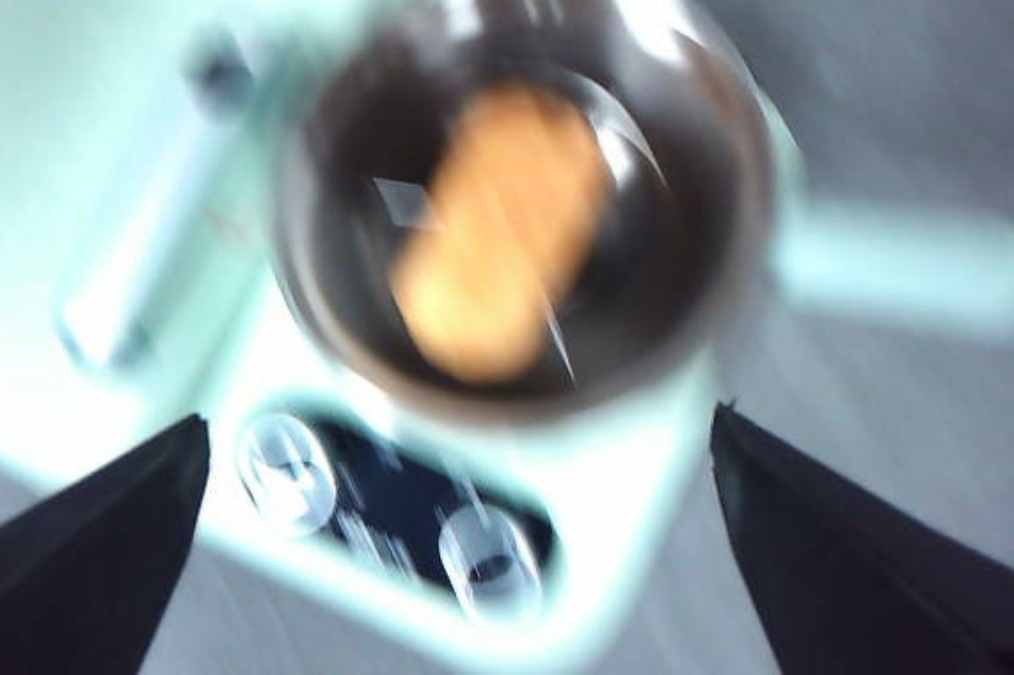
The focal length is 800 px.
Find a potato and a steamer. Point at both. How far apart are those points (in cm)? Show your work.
Potato: pixel (498, 251), depth ≈ 24.4 cm
Steamer: pixel (517, 196), depth ≈ 24.5 cm
Offset across the image ≈ 1.8 cm
Depth offset = 24.5 - 24.4 = 0.1 cm
Total distance = √(offset across the image² + depth offset²) = √(1.8² + 0.1²) = 1.8 cm
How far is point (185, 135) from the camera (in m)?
0.27
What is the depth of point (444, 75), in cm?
25.8
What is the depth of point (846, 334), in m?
0.37
